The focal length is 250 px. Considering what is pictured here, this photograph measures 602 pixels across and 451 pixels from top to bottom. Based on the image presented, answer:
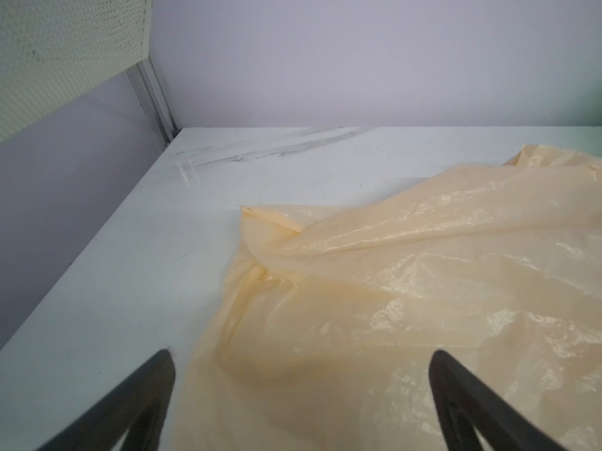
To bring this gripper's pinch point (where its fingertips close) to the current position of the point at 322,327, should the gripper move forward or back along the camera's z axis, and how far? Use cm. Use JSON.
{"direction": "forward", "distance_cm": 8.6}

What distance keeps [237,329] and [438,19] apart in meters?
0.402

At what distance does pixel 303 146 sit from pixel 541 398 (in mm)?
323

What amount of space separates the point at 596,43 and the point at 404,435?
0.480 m

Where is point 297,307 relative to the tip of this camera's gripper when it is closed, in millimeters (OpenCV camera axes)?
(-3, 8, 99)

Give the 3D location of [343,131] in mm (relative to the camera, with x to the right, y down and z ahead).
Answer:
(64, -133, 381)

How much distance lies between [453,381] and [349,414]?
3.63 inches

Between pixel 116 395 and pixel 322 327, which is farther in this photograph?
pixel 322 327

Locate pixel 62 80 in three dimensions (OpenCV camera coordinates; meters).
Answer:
(-0.132, -0.075, 0.141)

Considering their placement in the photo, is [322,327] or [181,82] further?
[181,82]

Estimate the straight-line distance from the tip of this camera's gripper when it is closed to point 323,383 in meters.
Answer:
0.082

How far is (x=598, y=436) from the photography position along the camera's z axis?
137 mm

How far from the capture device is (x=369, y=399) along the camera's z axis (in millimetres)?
154

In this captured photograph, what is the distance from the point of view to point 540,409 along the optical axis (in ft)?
0.479

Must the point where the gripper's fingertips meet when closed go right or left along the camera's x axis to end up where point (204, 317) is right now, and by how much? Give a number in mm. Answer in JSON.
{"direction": "left", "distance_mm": 76}

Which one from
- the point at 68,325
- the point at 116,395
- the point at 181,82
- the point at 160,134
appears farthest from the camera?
the point at 160,134

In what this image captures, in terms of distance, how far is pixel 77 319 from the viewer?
0.207m

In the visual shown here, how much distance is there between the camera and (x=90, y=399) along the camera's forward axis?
6.59 inches

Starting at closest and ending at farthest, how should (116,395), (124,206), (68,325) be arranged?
(116,395) < (68,325) < (124,206)

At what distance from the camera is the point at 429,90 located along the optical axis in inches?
14.32

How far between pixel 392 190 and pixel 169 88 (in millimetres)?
374

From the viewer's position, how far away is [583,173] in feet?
0.820

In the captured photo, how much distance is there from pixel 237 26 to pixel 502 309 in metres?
0.417

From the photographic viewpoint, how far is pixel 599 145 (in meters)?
0.314

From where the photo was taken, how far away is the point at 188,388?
168 mm

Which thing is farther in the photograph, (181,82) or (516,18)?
(181,82)

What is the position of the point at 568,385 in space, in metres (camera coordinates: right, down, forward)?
(0.161, 0.090, 0.152)
